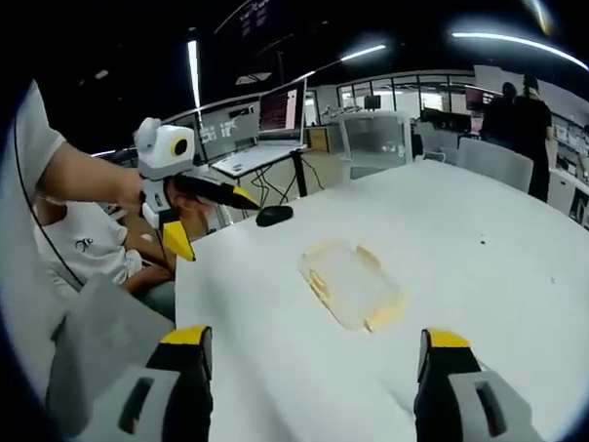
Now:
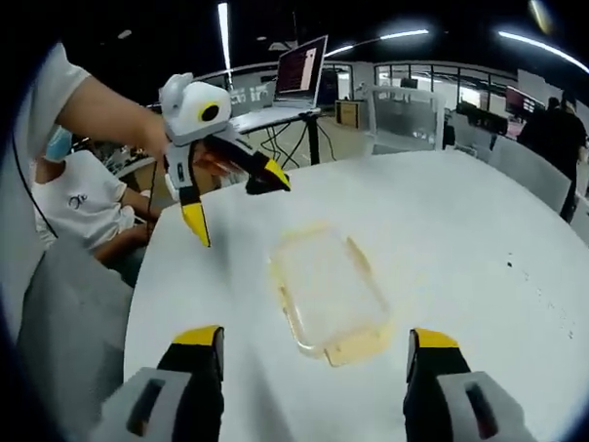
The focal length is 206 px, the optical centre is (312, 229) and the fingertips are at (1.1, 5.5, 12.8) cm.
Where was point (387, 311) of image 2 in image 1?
[399, 290]
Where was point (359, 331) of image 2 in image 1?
[383, 307]
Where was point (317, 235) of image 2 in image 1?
[332, 249]
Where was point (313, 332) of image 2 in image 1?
[349, 313]
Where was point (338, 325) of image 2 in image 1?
[366, 305]
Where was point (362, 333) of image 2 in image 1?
[385, 308]
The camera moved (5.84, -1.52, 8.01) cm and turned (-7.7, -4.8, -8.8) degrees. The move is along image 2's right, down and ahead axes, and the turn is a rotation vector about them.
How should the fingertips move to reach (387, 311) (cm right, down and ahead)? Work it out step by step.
Match in image 1: (399, 290)
Lens distortion: significant, but it mostly cancels in the depth
Without the rotation = (399, 290) rotated by (7.7, 4.8, 8.8) degrees = (408, 276)
Parallax in y = 276 - 311 = -35 px
Pixels from centre = 276 - 229 = 47 px
Depth = (focal length × move down - pixels from centre × move ahead) / parallax = (206 × (-1.52) - 47 × 8.01) / (-35) = (-313.12 - 376.47) / (-35) = -689.59 / (-35) = 19.7 cm
Right of the camera ≈ 8.0 cm
Down from the camera ≈ 8.8 cm
Offset = (right, down, depth) - fingertips = (8.0, 8.8, 19.7) - (1.1, 5.5, 12.8) = (6.9, 3.3, 6.9) cm
If I closed now, would that point be between the fingertips? no
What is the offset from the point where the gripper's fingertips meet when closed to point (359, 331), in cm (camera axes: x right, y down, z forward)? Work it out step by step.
Match in image 1: (383, 307)
Lens distortion: significant, but it mostly cancels in the depth
Without the rotation = (383, 307) rotated by (7.7, 4.8, 8.8) degrees = (389, 290)
Parallax in y = 290 - 331 = -41 px
Pixels from centre = 290 - 229 = 61 px
Depth = (focal length × move down - pixels from centre × move ahead) / parallax = (206 × (-1.52) - 61 × 8.01) / (-41) = (-313.12 - 488.61) / (-41) = -801.73 / (-41) = 19.6 cm
Right of the camera ≈ 5.1 cm
Down from the camera ≈ 11.0 cm
Offset = (right, down, depth) - fingertips = (5.1, 11.0, 19.6) - (1.1, 5.5, 12.8) = (4.0, 5.5, 6.8) cm
If I closed now, would that point be between the fingertips? no
